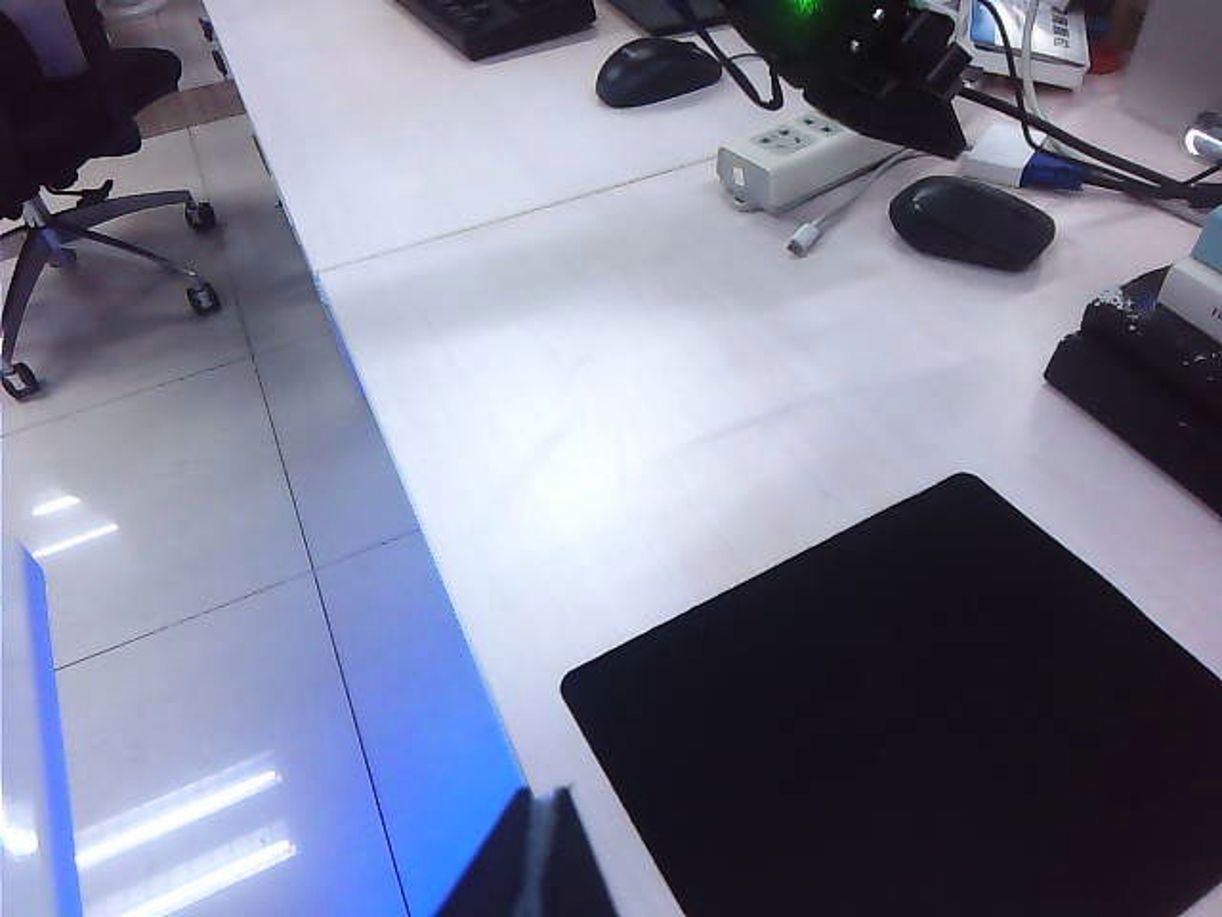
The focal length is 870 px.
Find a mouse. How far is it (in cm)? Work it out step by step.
Position in the image: (972, 222)
Edges: (890, 206), (1053, 238)
Size in pixels = √((1053 - 890)² + (238 - 206)²) = 166 px
True size ≈ 9.6 cm
Depth = focal length × true size / size in pixels = 870 × 9.6 / 166 = 50.3 cm
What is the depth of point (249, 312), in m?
1.910
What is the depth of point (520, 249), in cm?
58.3
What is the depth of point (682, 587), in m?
0.380
